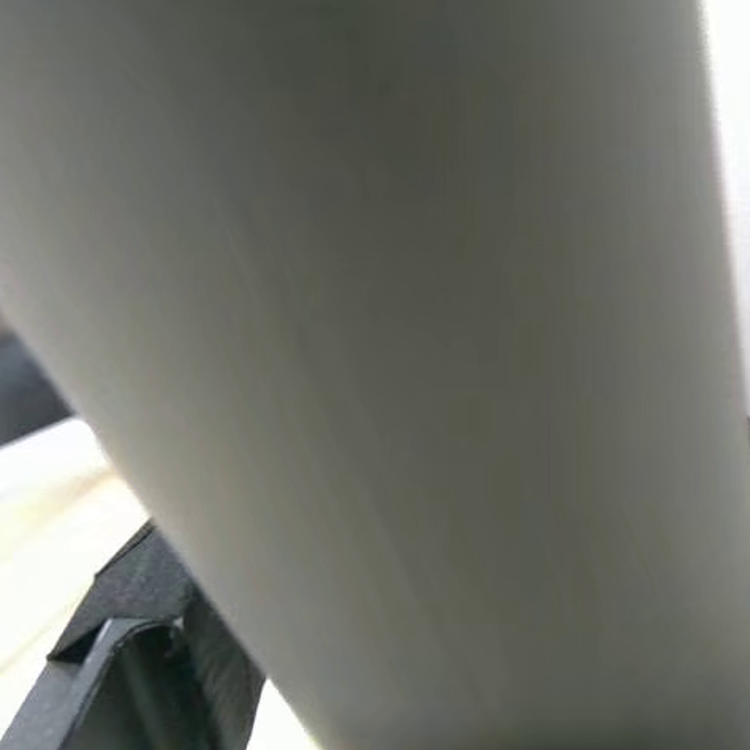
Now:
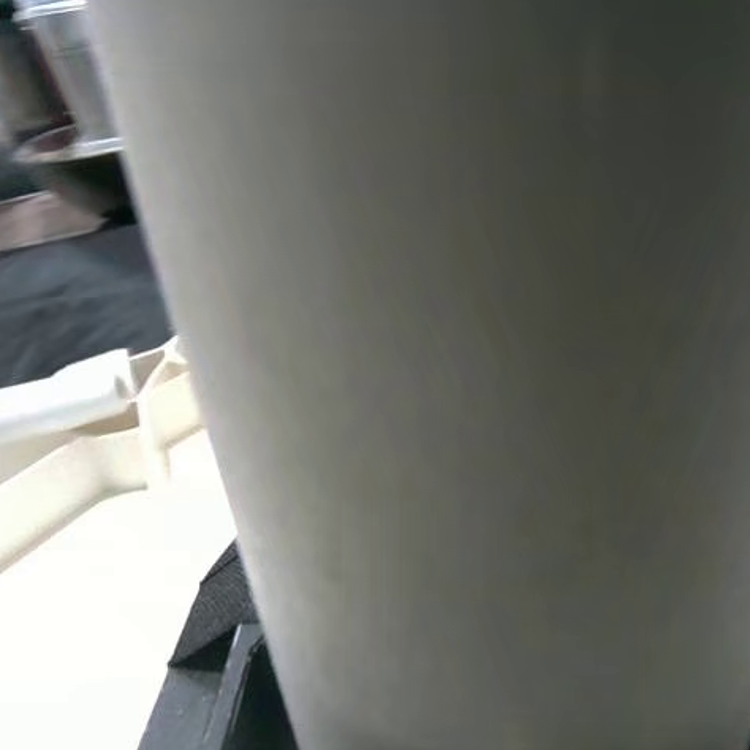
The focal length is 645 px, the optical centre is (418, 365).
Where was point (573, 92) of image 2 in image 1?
out of view
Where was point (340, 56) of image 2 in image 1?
out of view
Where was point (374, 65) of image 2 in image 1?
out of view
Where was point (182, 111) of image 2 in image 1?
out of view
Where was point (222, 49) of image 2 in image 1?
out of view
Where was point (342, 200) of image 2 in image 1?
out of view
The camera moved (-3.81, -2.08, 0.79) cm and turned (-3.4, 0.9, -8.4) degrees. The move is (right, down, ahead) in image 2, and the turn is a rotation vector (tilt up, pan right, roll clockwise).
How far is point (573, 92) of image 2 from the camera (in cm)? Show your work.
Same point in image 1: out of view, so can't triangulate
Depth by eye: about 3.6 cm
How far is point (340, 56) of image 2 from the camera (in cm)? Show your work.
Same point in image 1: out of view, so can't triangulate
Depth by eye: about 3.7 cm
